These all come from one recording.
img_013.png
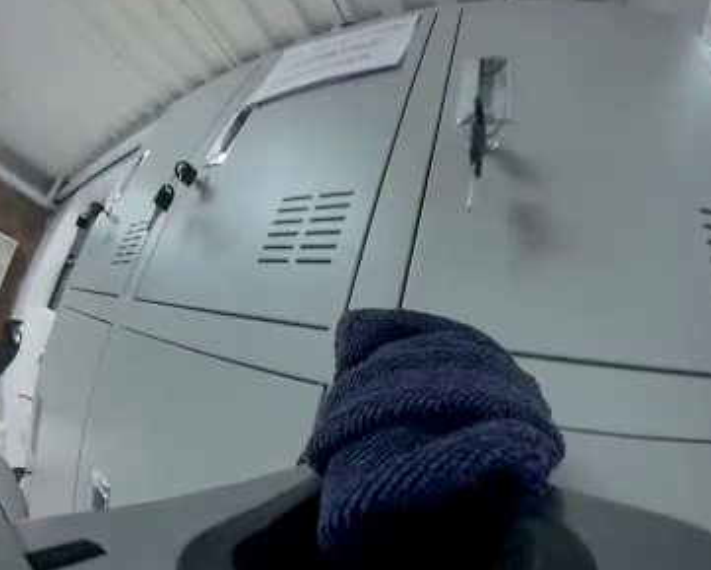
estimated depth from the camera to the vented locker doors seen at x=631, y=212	130 millimetres
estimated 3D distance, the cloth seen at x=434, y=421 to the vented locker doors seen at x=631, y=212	173 millimetres
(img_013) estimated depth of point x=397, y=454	61 millimetres
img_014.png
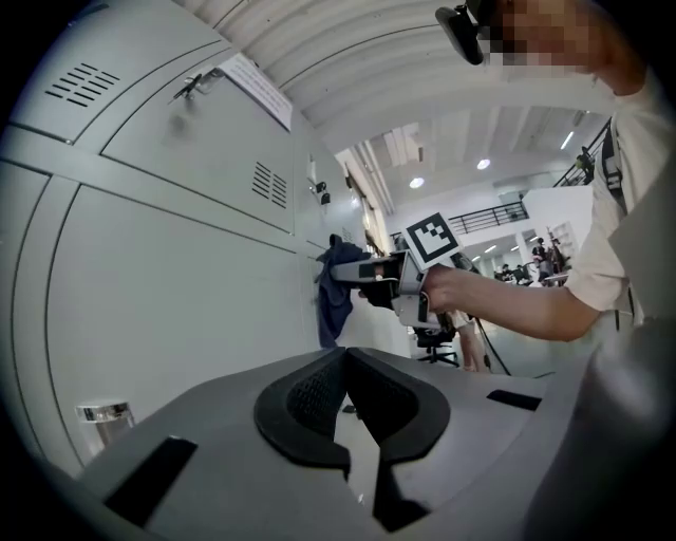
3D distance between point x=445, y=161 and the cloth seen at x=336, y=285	5975 millimetres
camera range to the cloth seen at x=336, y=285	262 millimetres
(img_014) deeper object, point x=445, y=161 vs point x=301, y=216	Point x=445, y=161
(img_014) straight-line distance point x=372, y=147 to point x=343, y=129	3438 millimetres
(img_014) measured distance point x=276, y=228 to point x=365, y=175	4805 millimetres
